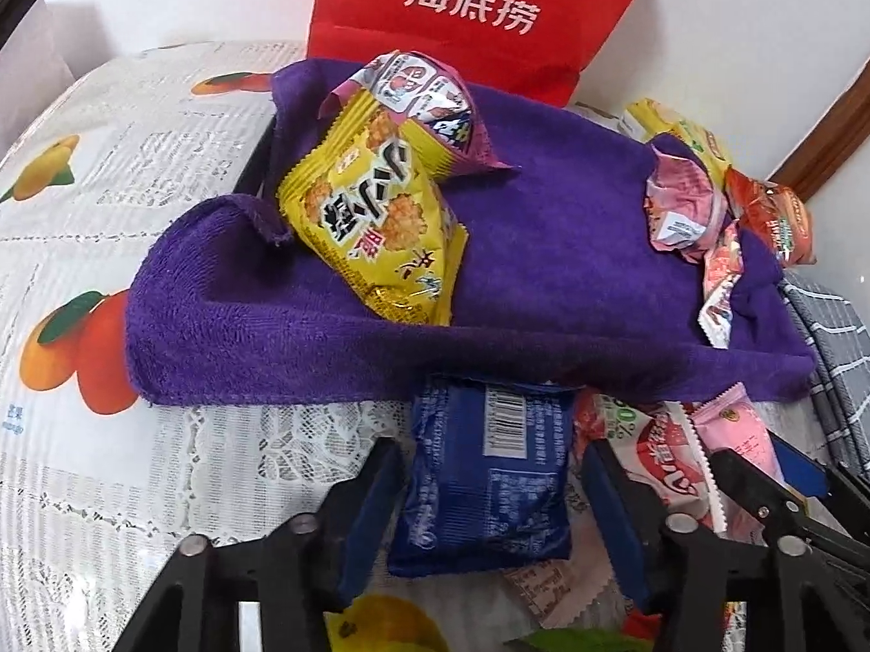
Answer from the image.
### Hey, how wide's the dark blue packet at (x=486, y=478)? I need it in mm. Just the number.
45

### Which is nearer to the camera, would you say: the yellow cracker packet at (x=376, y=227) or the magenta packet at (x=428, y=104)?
yellow cracker packet

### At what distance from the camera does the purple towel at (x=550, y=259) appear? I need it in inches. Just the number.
7.9

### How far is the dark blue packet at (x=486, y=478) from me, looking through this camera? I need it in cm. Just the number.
10.3

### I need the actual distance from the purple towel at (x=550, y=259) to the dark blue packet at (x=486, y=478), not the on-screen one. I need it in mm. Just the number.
131

